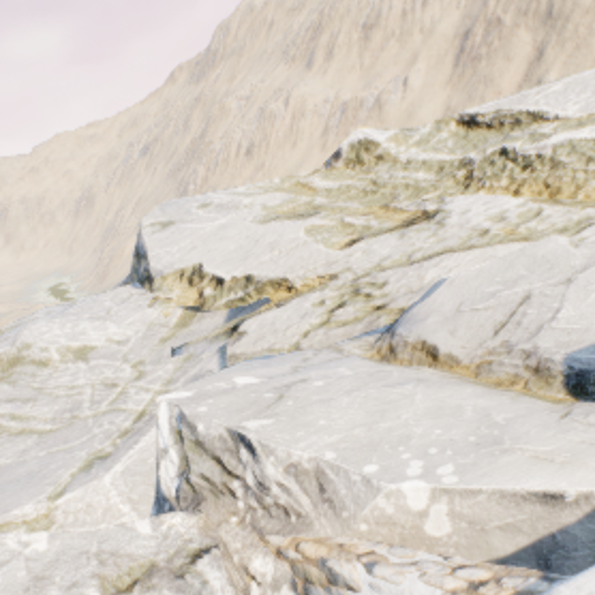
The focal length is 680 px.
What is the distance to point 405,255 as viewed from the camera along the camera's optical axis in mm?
12231

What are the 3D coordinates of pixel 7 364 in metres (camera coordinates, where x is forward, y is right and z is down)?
(14.37, -6.23, 1.49)

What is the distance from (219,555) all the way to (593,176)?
976cm

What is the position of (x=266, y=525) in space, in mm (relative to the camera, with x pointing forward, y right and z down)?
(6533, -311, 2276)

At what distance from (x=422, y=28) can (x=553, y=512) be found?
2896 inches

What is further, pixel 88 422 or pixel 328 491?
pixel 88 422

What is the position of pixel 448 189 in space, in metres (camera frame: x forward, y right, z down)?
(14.29, 2.99, -2.05)

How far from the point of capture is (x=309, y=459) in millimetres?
6270

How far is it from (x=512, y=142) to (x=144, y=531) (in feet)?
35.0

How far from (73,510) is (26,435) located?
134 inches

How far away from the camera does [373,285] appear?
38.8 feet

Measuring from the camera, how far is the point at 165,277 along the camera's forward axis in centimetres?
1490

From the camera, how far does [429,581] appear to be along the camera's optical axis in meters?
4.86

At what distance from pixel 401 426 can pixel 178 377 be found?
5741 mm

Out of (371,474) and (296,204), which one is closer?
(371,474)

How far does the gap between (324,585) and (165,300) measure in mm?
9416

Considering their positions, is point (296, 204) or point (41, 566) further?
point (296, 204)

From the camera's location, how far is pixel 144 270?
16294 mm

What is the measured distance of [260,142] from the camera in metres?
77.7

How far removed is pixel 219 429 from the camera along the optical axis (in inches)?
267

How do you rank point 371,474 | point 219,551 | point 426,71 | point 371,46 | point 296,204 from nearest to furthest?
point 371,474
point 219,551
point 296,204
point 426,71
point 371,46

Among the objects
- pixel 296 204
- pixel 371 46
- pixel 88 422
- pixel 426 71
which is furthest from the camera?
pixel 371 46

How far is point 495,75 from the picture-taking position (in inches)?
2184
